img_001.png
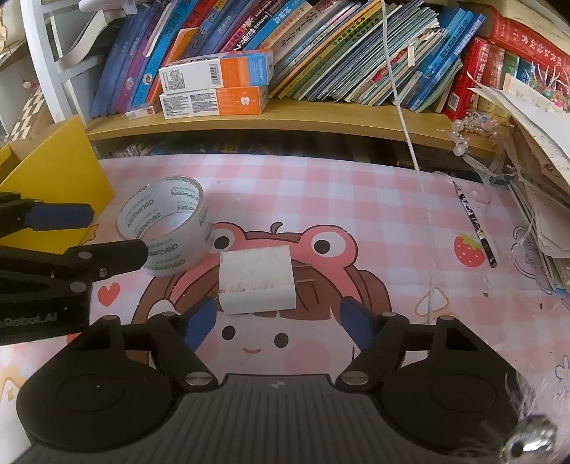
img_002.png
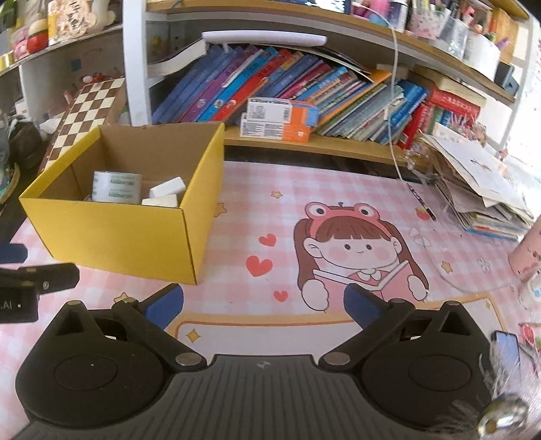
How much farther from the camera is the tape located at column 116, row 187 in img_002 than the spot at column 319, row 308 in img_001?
13 centimeters.

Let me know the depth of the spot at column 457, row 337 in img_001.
7 centimeters.

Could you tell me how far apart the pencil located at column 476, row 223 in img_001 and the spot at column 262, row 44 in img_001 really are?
34 centimeters.

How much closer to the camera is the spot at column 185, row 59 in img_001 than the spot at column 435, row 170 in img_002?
23 centimeters.

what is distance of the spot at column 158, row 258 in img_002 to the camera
25 centimeters.

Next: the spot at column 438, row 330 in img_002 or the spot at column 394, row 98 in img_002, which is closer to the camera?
The spot at column 438, row 330 in img_002.

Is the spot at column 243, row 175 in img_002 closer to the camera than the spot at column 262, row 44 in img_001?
No.

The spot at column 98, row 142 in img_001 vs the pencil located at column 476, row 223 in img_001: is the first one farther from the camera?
Yes.

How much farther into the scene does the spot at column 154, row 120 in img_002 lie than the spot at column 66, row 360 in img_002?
48 centimeters.

